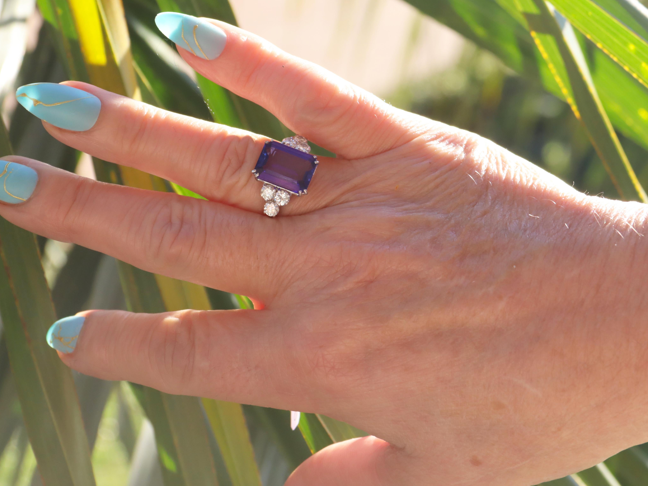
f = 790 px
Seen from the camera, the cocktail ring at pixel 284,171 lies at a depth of 7 inches.
